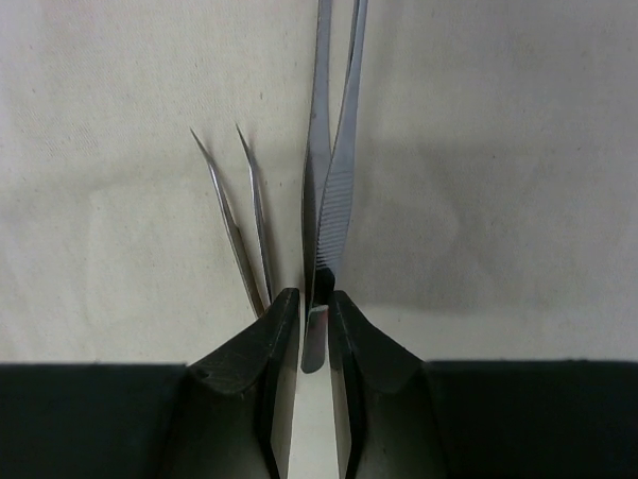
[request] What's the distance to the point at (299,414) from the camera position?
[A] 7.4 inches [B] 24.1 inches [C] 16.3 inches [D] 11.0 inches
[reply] A
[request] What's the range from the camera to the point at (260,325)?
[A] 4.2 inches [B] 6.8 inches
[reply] A
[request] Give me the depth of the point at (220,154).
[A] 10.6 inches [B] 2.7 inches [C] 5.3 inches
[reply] C
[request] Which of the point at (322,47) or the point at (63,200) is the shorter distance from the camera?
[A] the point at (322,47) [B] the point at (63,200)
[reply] A
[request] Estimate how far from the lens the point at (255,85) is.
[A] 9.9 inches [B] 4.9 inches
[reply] B
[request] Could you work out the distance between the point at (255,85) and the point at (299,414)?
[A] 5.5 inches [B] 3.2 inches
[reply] A
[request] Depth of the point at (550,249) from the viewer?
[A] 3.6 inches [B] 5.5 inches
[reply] B
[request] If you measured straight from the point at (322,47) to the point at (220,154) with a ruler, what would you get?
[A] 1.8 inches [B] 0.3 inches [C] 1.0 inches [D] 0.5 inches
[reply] A
